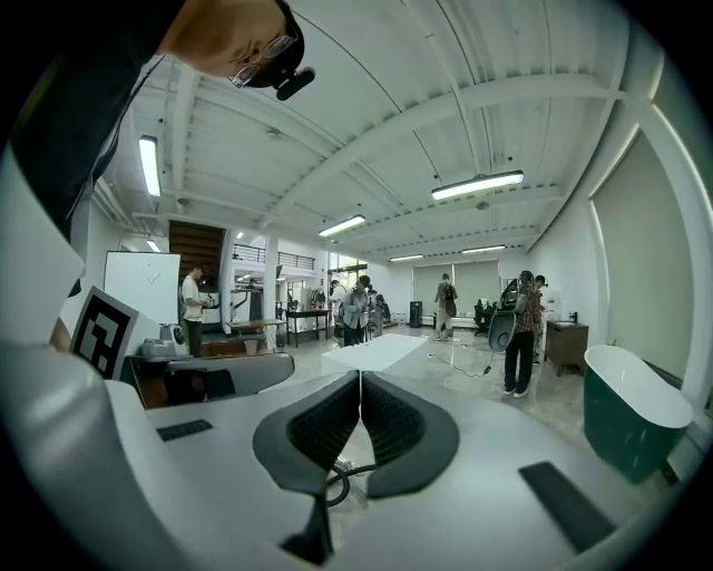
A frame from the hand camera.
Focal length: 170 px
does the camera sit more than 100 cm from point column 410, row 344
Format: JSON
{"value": true}
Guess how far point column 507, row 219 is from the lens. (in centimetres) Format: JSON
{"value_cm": 289.4}
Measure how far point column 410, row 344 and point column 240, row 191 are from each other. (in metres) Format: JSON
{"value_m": 3.672}
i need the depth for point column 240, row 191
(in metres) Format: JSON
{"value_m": 2.262}
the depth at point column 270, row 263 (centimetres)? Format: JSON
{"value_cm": 372.8}
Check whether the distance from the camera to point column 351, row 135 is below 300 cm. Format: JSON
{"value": true}
